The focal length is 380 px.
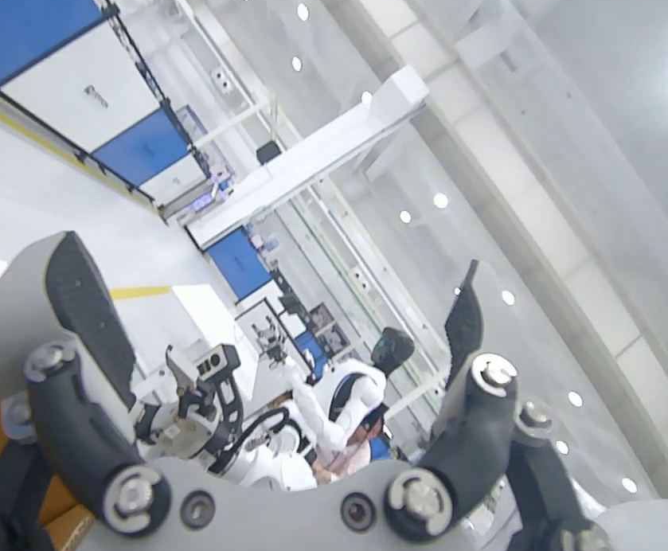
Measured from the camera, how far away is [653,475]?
20.562ft

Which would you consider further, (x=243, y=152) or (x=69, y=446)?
(x=243, y=152)

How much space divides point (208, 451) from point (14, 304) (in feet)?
1.359

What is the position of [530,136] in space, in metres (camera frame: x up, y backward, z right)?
(1.737, -4.933, 2.438)

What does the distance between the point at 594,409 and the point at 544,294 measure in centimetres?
215.5

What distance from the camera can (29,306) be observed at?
0.235 ft

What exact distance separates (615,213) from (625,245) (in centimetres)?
47.8

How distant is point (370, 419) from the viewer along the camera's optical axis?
6.373 ft

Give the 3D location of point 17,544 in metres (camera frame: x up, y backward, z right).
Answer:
(-0.051, -0.064, -0.058)

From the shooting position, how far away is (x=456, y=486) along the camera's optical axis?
0.068m

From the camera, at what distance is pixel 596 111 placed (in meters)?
4.161

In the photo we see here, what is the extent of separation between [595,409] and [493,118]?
4.725 metres

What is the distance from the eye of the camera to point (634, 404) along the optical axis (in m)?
5.809

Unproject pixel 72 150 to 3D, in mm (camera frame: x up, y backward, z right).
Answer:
(1143, -3068, -2379)

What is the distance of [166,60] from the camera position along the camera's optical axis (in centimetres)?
576.1

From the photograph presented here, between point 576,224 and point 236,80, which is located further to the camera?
point 236,80

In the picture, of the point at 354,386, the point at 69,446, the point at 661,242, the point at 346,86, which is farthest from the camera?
the point at 346,86

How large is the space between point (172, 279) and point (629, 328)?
5.897 metres

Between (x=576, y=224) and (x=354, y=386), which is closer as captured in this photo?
(x=354, y=386)

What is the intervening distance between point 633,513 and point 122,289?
3001mm

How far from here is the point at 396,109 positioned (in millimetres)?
5092

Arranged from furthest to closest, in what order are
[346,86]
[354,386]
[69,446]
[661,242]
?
[346,86] → [661,242] → [354,386] → [69,446]

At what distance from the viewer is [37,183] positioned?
225.3 cm
